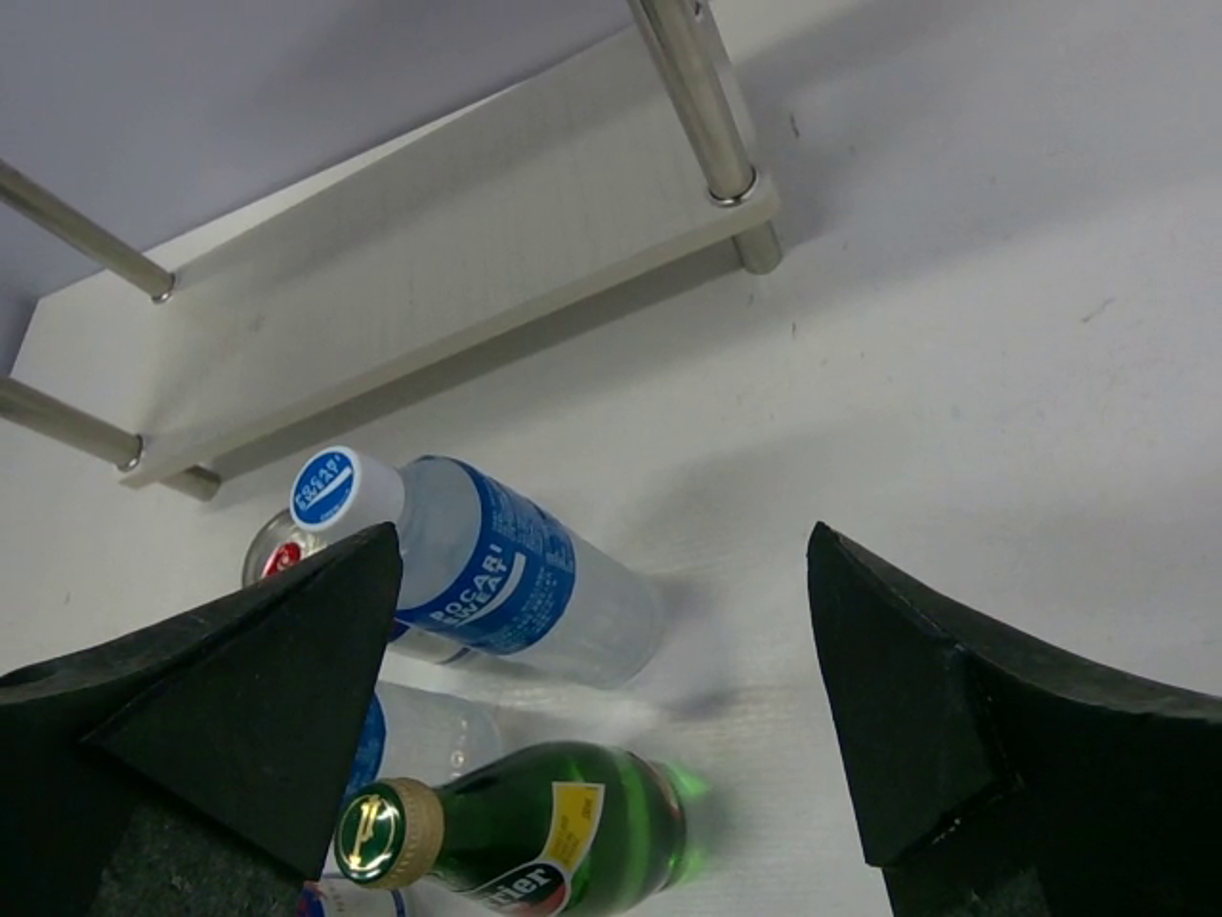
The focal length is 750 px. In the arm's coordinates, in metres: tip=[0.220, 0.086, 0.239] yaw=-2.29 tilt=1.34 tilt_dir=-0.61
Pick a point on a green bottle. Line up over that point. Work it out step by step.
Green bottle: at (566, 826)
Going straight down, the gripper lands at: (830, 694)
Error right in the image ≈ -0.072 m
Error up in the image ≈ -0.053 m
Image right, in the arm's axes = (cos(yaw), sin(yaw)) = (cos(-2.29), sin(-2.29)) = (-0.659, -0.752)
Image up, in the arm's axes = (-sin(yaw), cos(yaw)) = (0.752, -0.659)
Move = error right × image right + error up × image up = -0.072 × (-0.659, -0.752) + (-0.053) × (0.752, -0.659) = (0.008, 0.089) m
Goal = tip + move = (0.220, 0.086) + (0.008, 0.089) = (0.228, 0.175) m
Distance to move = √(0.008² + 0.089²) = 0.089 m
Lined up before moving (within 0.02 m)? 0.089 ≥ 0.02, so no
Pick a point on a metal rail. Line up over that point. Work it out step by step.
Metal rail: at (715, 142)
Going straight down, the gripper lands at: (830, 694)
Error right in the image ≈ -0.011 m
Error up in the image ≈ 0.252 m
Image right, in the arm's axes = (cos(yaw), sin(yaw)) = (cos(-2.29), sin(-2.29)) = (-0.659, -0.752)
Image up, in the arm's axes = (-sin(yaw), cos(yaw)) = (0.752, -0.659)
Move = error right × image right + error up × image up = -0.011 × (-0.659, -0.752) + 0.252 × (0.752, -0.659) = (0.197, -0.158) m
Goal = tip + move = (0.220, 0.086) + (0.197, -0.158) = (0.417, -0.072) m
Distance to move = √(0.197² + (-0.158)²) = 0.253 m
Lined up before moving (within 0.02 m)? 0.253 ≥ 0.02, so no
